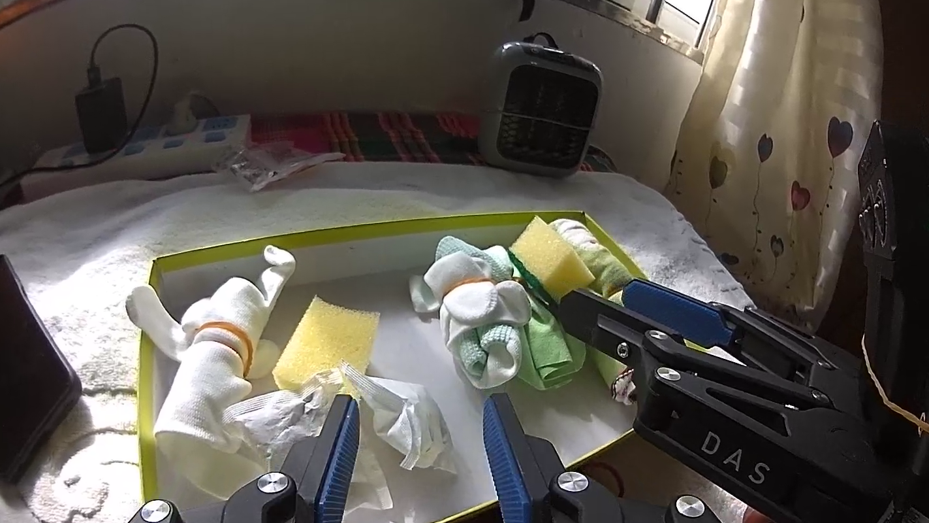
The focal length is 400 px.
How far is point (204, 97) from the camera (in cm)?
34.9
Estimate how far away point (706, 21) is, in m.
0.43
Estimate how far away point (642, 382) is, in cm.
10.2
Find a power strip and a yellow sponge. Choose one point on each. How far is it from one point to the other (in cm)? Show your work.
Power strip: pixel (157, 153), depth ≈ 28.3 cm
Yellow sponge: pixel (330, 336), depth ≈ 15.9 cm
Offset across the image ≈ 24.3 cm
Depth offset = 28.3 - 15.9 = 12.4 cm
Distance = √(offset across the image² + depth offset²) = √(24.3² + 12.4²) = 27.3 cm
